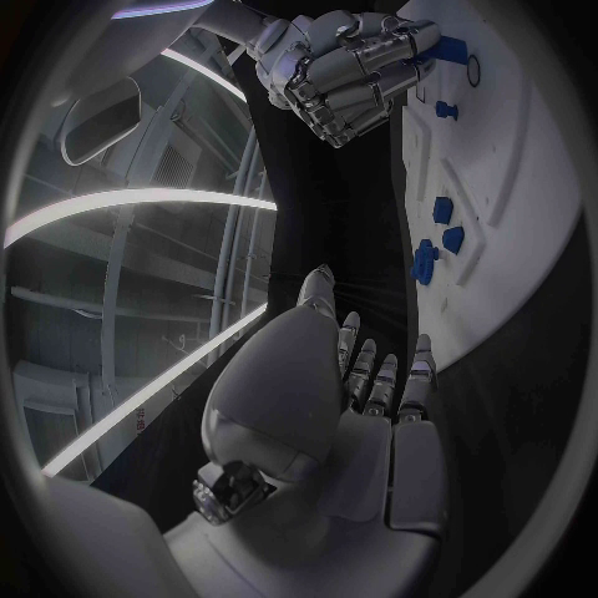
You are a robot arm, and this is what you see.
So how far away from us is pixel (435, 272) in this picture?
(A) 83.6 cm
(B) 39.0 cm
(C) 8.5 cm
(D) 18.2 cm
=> D
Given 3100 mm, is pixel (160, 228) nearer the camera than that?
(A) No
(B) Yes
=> B
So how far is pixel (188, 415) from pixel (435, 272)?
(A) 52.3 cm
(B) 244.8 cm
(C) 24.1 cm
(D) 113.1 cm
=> D
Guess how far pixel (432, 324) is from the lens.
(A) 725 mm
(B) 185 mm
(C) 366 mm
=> B
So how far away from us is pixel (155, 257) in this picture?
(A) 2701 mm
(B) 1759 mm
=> B
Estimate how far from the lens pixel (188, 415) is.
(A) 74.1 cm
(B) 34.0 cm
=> A
